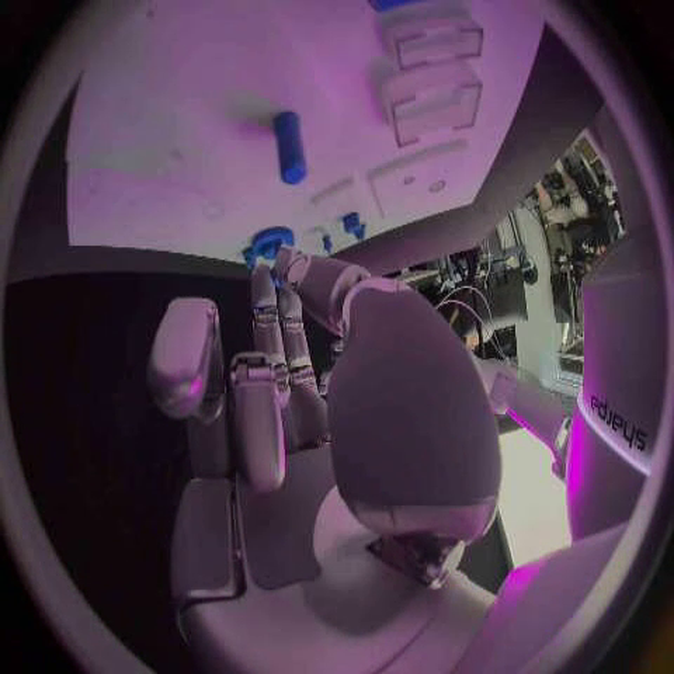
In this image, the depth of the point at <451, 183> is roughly 193 millimeters.
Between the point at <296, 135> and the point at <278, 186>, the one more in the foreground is the point at <296, 135>.
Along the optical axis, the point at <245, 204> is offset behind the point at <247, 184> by 23 millimeters.
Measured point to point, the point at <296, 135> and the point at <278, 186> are 82 millimeters apart.
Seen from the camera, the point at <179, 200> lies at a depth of 118 millimeters.
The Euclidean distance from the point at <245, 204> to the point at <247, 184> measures 26 millimeters.
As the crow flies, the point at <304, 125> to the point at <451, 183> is 206 millimeters.
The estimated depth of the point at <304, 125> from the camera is 104 millimeters.
